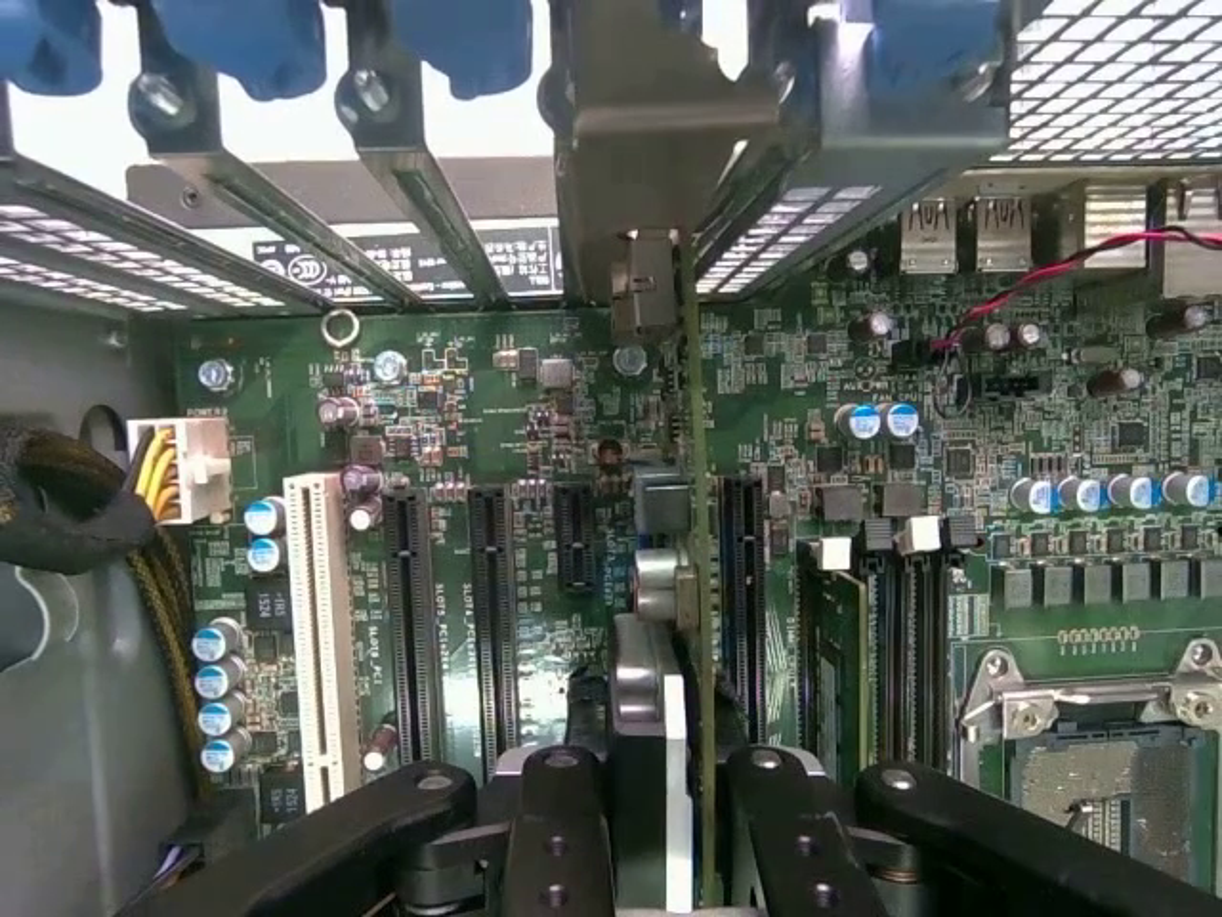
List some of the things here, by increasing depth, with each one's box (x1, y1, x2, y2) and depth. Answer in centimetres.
1. black cable bundle: [0, 424, 210, 795], 13.3 cm
2. red and black wire: [932, 225, 1222, 352], 13.8 cm
3. white power connector: [126, 416, 233, 525], 16.5 cm
4. green motherboard: [176, 277, 1222, 888], 19.2 cm

